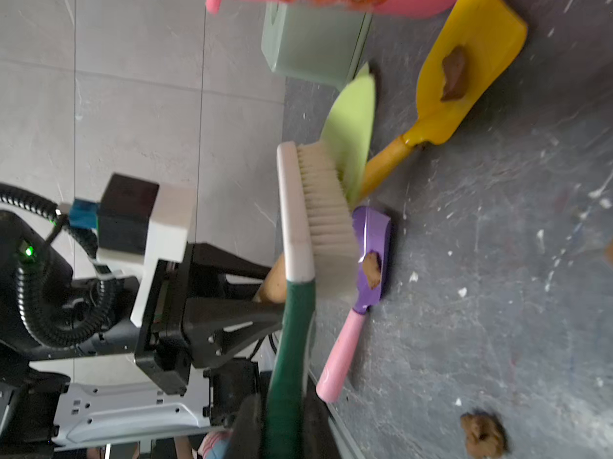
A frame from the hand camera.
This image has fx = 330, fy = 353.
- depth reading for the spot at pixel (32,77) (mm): 616
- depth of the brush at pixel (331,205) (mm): 132
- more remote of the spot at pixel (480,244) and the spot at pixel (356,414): spot at pixel (356,414)
